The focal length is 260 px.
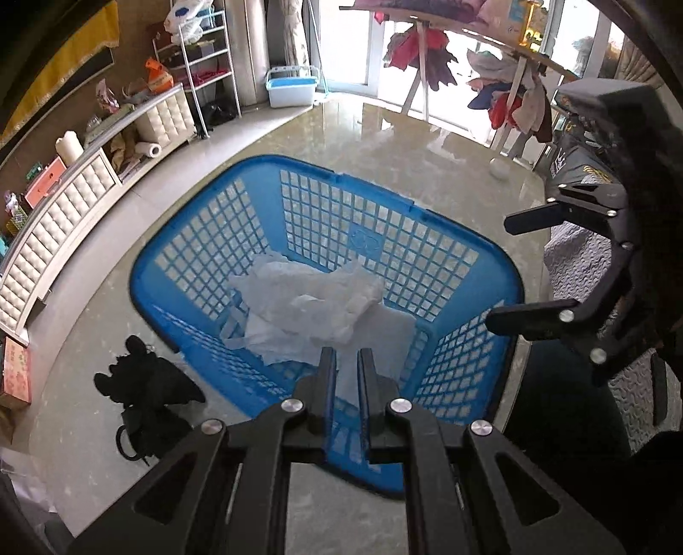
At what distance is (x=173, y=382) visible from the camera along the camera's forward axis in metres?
0.207

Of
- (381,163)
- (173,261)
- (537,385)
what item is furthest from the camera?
(381,163)

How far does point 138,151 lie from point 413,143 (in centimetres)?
158.1

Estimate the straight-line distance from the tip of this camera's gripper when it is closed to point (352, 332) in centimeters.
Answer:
6.0

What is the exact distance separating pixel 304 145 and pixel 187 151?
1.277 metres

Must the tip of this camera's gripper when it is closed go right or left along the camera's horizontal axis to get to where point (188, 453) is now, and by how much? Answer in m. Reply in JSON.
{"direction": "left", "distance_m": 0.042}

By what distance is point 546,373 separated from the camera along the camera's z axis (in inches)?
8.64

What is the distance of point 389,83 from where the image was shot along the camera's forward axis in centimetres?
142.2

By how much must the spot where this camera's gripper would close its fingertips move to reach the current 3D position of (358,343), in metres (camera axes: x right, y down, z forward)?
(0.011, 0.010, 0.072)

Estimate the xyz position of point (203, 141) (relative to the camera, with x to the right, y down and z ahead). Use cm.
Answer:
(-86.9, -88.7, 126.3)

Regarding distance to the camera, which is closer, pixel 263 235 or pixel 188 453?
pixel 188 453

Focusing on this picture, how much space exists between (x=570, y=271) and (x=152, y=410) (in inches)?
41.44

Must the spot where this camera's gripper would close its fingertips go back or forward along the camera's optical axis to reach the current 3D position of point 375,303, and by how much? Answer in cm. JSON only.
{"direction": "forward", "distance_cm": 7.8}

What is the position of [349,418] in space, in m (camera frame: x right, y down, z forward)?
(0.004, 0.122, 0.220)

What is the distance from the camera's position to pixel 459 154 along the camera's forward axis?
0.464 m

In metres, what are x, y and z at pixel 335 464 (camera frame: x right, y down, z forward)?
(-0.004, 0.085, 0.104)

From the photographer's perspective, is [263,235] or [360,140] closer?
[263,235]

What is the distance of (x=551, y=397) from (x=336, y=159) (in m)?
0.478

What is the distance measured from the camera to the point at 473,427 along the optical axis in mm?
63

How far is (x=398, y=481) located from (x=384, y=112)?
69.9cm

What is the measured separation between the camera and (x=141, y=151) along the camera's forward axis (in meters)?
1.042

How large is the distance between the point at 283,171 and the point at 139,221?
119.7 centimetres

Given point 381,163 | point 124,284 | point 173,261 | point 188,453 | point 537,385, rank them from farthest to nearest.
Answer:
point 381,163, point 124,284, point 537,385, point 173,261, point 188,453

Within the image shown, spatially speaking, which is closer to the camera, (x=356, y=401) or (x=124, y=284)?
(x=356, y=401)

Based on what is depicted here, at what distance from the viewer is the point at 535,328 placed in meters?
0.101

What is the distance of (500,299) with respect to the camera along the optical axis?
0.539 ft

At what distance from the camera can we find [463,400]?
0.142 m
